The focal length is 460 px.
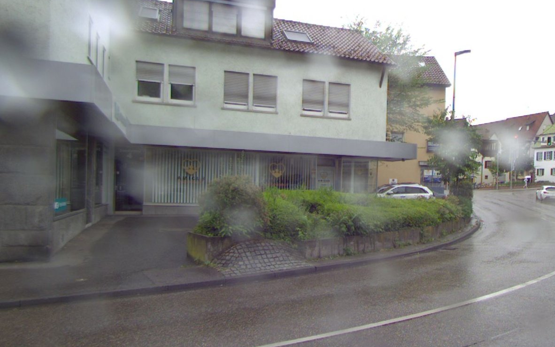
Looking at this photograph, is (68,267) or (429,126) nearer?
(68,267)

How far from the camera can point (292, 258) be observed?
964cm

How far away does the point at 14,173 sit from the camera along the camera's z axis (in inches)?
365

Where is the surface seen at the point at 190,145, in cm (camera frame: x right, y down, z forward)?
(-334, -103, 1886)

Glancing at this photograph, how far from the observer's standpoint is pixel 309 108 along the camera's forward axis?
20072mm

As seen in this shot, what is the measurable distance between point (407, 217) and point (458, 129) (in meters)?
6.92

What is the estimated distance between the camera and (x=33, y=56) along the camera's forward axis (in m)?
8.80

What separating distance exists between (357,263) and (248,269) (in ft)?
9.51

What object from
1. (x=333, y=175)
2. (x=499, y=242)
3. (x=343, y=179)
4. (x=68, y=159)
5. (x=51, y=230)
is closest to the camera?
(x=51, y=230)

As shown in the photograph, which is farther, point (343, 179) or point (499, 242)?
point (343, 179)

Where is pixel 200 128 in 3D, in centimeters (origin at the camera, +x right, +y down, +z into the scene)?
(-282, -160, 1812)

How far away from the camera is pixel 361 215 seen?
11.1 meters

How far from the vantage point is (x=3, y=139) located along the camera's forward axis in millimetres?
9236

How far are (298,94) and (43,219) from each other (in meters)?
12.4

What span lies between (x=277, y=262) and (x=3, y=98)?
5.82 m

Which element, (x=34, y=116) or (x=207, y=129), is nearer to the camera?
(x=34, y=116)

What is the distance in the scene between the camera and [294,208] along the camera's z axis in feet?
35.4

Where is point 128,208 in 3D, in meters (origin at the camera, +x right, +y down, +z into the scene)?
(-5.60, 1.31, 18.67)

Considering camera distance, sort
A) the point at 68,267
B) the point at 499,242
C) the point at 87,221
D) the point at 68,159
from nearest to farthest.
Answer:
the point at 68,267 → the point at 499,242 → the point at 87,221 → the point at 68,159

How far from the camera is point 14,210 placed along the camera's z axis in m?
9.29

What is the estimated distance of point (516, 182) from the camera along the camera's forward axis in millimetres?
65166

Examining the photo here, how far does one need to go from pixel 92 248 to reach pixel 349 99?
1309 centimetres

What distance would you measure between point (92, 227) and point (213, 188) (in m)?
4.98
